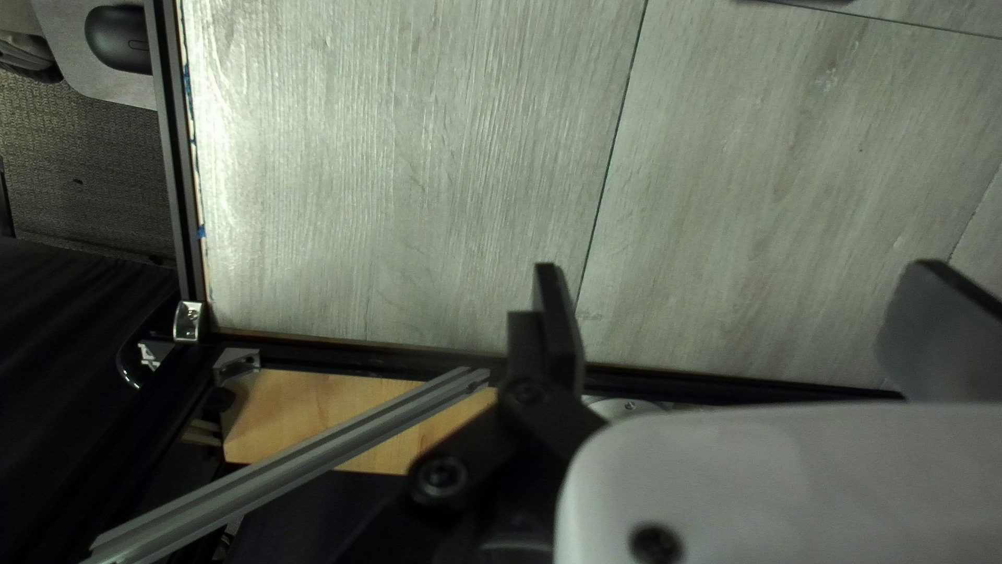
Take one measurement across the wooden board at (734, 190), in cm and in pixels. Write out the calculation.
Real size ≈ 30.2 cm
Edge pixels: (609, 170), (964, 227)
Size in the image = √((964 - 609)² + (227 - 170)²) = 360 px
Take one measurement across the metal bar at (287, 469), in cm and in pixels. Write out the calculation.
Real size ≈ 2.5 cm
Edge pixels: (279, 452), (295, 487)
Size in the image = √((295 - 279)² + (487 - 452)²) = 38 px
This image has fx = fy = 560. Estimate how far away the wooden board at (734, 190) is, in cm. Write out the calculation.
Depth = focal length · real size / size in the image = 560 · 30.2 / 360 = 47.0 cm
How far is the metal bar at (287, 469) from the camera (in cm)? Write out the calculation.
Depth = focal length · real size / size in the image = 560 · 2.5 / 38 = 36.8 cm
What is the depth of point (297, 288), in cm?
46.8
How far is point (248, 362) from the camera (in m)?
0.475
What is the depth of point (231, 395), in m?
0.516
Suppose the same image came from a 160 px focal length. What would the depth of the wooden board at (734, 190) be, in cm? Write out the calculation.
Depth = focal length · real size / size in the image = 160 · 30.2 / 360 = 13.4 cm
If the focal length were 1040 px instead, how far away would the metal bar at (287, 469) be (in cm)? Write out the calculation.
Depth = focal length · real size / size in the image = 1040 · 2.5 / 38 = 68.4 cm
